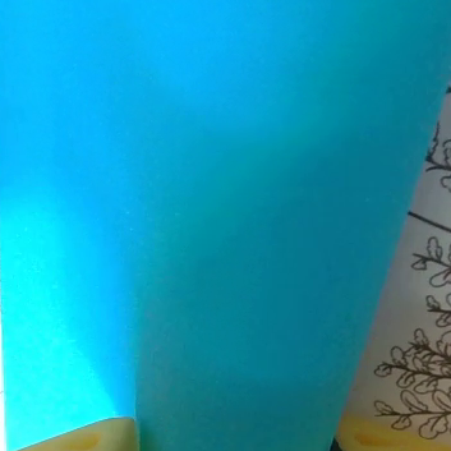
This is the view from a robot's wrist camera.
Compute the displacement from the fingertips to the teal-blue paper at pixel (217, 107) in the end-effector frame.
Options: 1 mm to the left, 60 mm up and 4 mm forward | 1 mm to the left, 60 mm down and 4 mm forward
1 mm to the left, 60 mm up and 4 mm forward
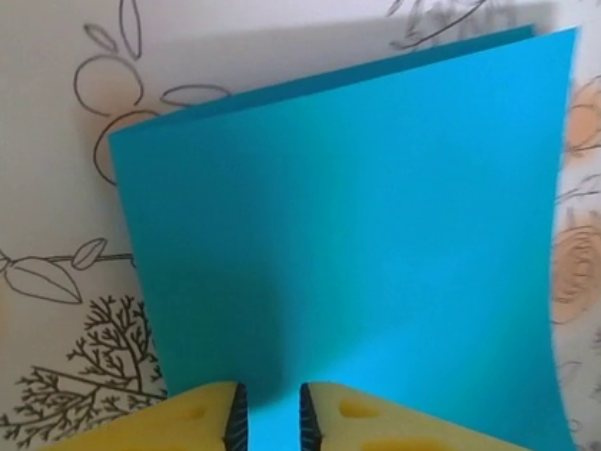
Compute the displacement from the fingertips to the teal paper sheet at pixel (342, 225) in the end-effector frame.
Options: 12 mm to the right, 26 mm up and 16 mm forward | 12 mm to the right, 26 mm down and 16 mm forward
12 mm to the right, 26 mm up and 16 mm forward
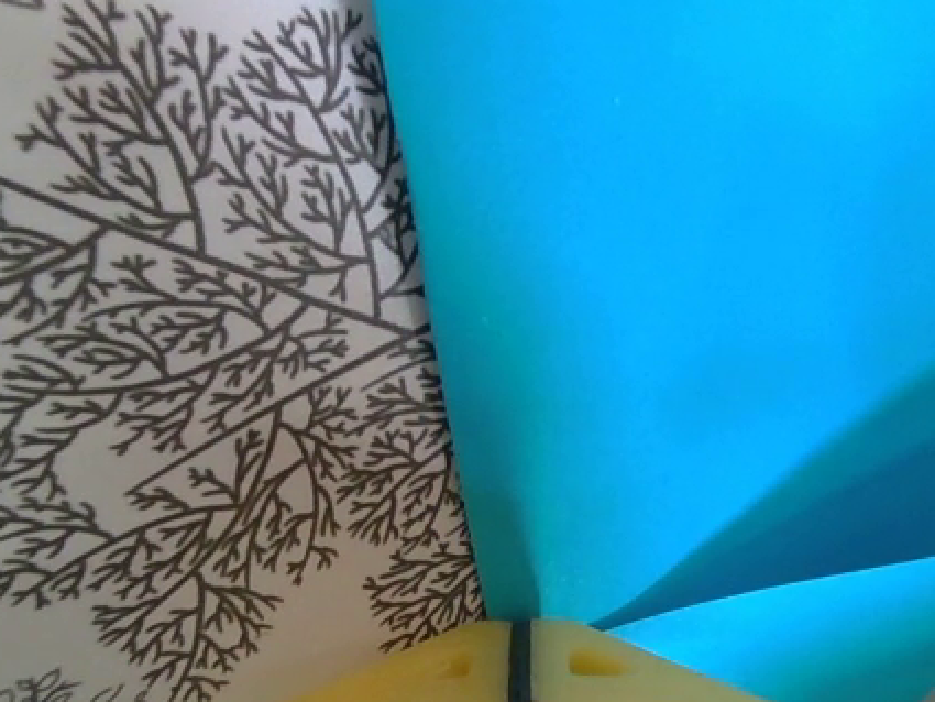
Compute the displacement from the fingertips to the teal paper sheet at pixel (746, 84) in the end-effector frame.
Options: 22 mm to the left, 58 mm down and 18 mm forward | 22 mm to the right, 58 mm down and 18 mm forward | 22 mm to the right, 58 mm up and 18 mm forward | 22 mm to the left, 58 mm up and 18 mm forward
22 mm to the right, 58 mm up and 18 mm forward
